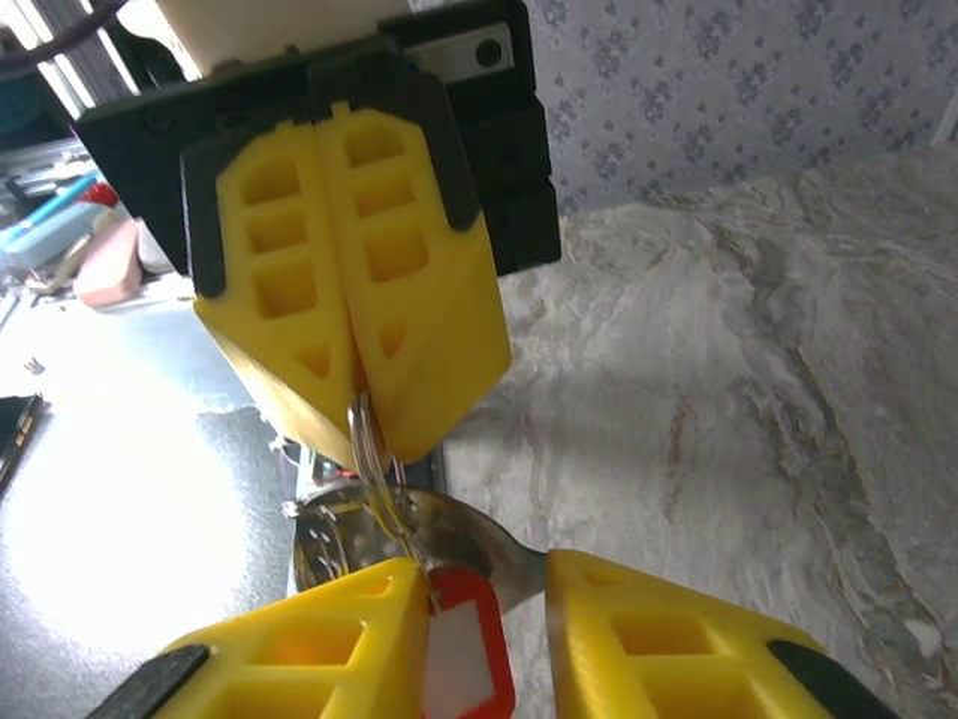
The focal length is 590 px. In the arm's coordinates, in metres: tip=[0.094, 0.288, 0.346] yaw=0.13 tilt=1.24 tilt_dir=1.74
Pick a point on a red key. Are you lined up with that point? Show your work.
Red key: pixel (461, 667)
Going straight down, the gripper lands at: (488, 583)
Offset right in the picture ≈ -0.004 m
Offset up in the picture ≈ -0.011 m
Picture right, in the arm's axes = (cos(yaw), sin(yaw)) = (cos(0.13), sin(0.13)) = (0.992, 0.130)
Picture up, in the arm's axes = (-sin(yaw), cos(yaw)) = (-0.130, 0.992)
Move = offset right × picture right + offset up × picture up = -0.004 × (0.992, 0.130) + (-0.011) × (-0.130, 0.992) = (-0.003, -0.011) m
New position = tip + move = (0.094, 0.288) + (-0.003, -0.011) = (0.091, 0.277) m
Distance to move = √((-0.003)² + (-0.011)²) = 0.011 m
Lined up (within 0.02 m)? 0.011 < 0.02, so yes
